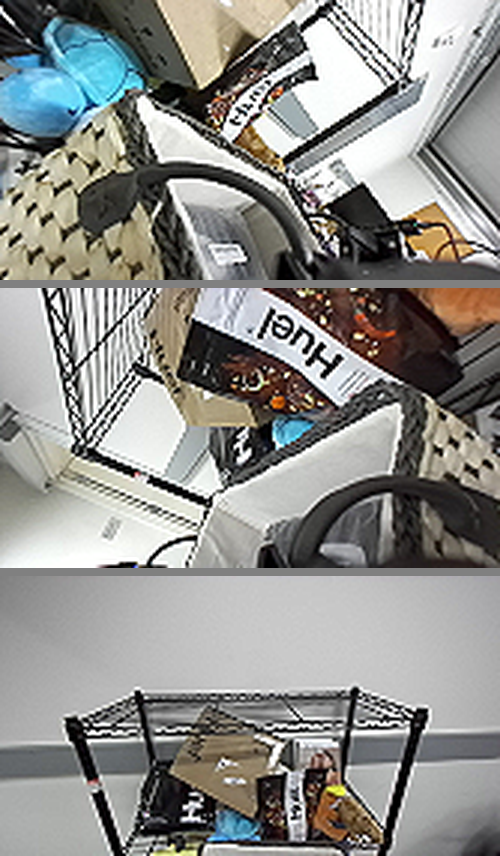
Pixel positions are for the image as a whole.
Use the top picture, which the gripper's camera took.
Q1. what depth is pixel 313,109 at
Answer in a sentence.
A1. The depth is 1.36 meters.

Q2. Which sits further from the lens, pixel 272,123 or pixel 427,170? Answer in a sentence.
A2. My answer is pixel 427,170.

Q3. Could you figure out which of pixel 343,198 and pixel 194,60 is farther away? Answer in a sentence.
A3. The more distant is pixel 343,198.

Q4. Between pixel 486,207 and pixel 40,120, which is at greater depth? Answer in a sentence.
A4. Pixel 486,207 is the farther one.

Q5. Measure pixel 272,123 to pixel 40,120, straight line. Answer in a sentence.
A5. The distance is about 1.15 meters.

